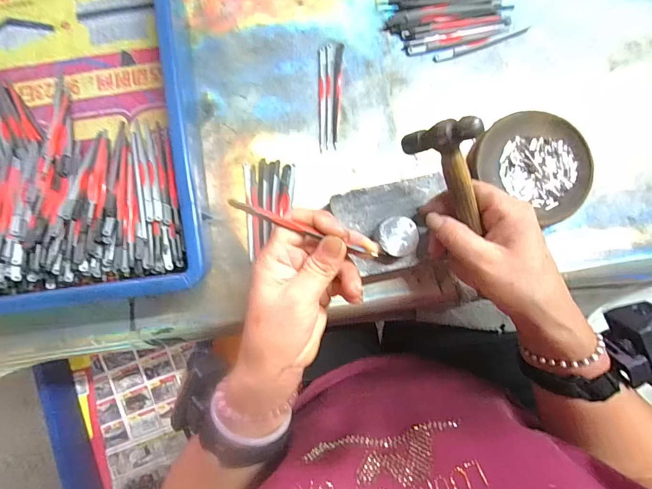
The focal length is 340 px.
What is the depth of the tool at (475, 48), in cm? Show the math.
Edges: (432, 60), (528, 29)
Real size across the line of sight ≈ 10.5 cm
Size in the image = sqrt((528 - 432)^2 + (60 - 29)^2) = 101 px
Depth = focal length * real size / size in the image = 340 * 10.5 / 101 = 35.3 cm
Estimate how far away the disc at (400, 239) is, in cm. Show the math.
Edges: (377, 237), (419, 237)
Real size across the line of sight ≈ 3.6 cm
Size in the image = 419 - 377 = 42 px
Depth = focal length * real size / size in the image = 340 * 3.6 / 42 = 29.1 cm
